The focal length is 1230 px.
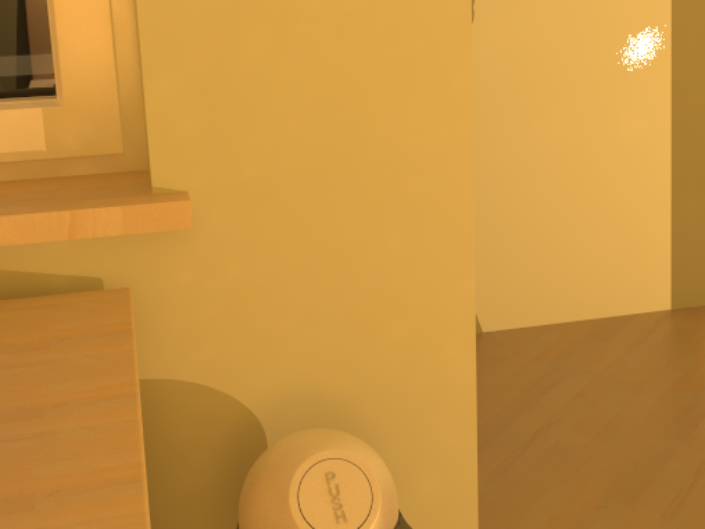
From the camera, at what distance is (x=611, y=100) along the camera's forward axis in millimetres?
3313

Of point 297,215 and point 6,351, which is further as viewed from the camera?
point 297,215

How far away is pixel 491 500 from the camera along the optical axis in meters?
2.56

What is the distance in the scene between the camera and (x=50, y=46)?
179 cm

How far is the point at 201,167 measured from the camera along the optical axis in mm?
1729

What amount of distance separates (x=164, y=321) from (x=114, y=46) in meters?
0.40

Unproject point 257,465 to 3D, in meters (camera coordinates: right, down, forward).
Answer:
(-0.12, 0.27, 1.68)

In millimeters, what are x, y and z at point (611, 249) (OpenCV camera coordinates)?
(735, -42, 3449)

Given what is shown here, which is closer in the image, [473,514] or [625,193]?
[473,514]

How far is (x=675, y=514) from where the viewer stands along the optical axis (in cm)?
246

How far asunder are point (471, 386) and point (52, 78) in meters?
0.77

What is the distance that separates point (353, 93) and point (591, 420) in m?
1.42

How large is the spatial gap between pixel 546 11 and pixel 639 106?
39 cm

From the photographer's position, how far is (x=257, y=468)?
5.49 feet

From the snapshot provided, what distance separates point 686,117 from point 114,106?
203 cm

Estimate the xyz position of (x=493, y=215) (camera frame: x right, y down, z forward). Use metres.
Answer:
(0.39, -0.13, 3.35)

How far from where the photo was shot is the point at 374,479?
1652mm

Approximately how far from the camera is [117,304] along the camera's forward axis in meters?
1.66

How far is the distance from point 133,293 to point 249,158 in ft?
0.81

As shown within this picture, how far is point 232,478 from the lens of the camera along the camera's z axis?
1881 mm

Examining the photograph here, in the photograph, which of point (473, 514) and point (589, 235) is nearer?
point (473, 514)

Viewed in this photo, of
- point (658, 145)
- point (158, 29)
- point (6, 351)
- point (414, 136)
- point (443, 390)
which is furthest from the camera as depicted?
point (658, 145)

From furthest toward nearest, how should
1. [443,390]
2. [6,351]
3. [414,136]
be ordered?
[443,390]
[414,136]
[6,351]
